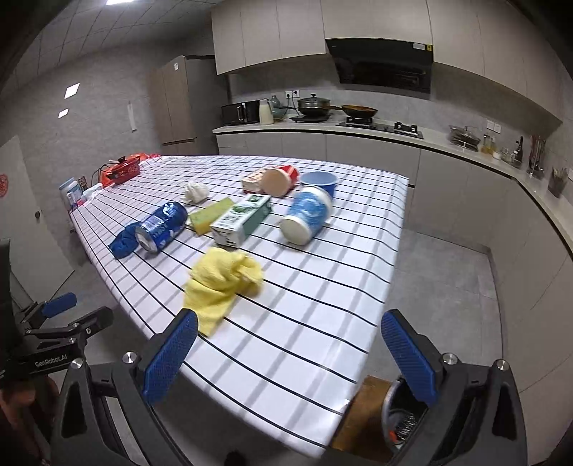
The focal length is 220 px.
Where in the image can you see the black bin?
[401,416]

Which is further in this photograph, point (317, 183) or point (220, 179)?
point (220, 179)

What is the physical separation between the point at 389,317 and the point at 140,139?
10.338 feet

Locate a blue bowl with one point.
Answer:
[318,181]

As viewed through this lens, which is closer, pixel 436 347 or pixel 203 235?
pixel 203 235

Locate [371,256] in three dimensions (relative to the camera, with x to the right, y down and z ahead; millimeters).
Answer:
(126, 14, 321)

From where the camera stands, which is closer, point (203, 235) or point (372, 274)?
point (372, 274)

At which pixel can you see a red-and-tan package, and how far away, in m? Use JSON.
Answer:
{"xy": [274, 179], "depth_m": 0.474}

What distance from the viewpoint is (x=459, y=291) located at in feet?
3.838

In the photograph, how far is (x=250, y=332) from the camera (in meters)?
0.239

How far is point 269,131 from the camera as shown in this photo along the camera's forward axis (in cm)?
181.7

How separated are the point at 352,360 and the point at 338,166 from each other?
0.565 meters

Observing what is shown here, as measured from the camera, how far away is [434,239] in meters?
1.608

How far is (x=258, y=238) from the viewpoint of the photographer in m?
0.375

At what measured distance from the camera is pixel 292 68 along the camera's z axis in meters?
1.747

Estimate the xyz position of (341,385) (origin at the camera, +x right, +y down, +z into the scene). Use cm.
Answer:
(5.3, 13.8, 18.5)

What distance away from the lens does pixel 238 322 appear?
0.819 feet

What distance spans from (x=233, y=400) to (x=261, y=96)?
276.2 cm

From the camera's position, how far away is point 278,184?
18.71 inches

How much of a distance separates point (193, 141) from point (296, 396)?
8.362ft
